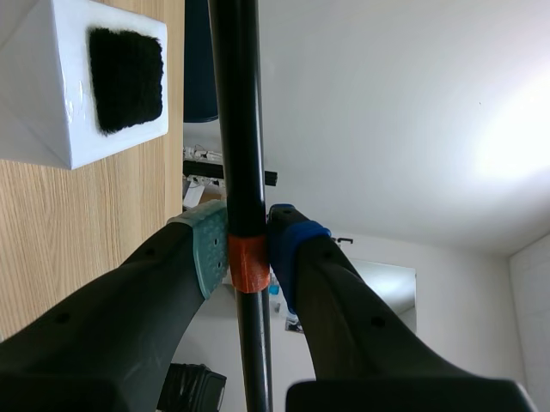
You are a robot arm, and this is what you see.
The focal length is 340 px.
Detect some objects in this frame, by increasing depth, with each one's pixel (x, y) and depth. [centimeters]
1. white box: [47, 115]; 21.8 cm
2. black bag: [186, 388]; 186.2 cm

